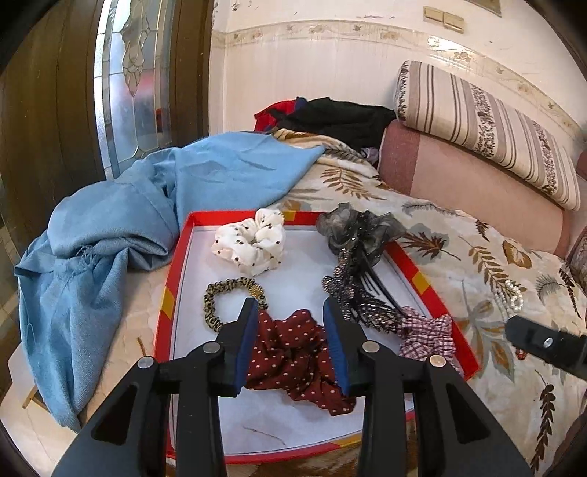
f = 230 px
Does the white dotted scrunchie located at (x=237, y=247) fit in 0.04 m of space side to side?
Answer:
no
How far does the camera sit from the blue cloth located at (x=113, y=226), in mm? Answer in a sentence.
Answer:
The camera is separated from the blue cloth located at (x=113, y=226) by 195 mm.
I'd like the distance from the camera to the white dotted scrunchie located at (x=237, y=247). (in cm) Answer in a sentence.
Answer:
The white dotted scrunchie located at (x=237, y=247) has a depth from the camera of 20.6 cm.
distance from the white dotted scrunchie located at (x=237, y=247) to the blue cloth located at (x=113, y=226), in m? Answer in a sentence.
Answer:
Taking depth into account, the white dotted scrunchie located at (x=237, y=247) and the blue cloth located at (x=113, y=226) are 0.153 m apart.
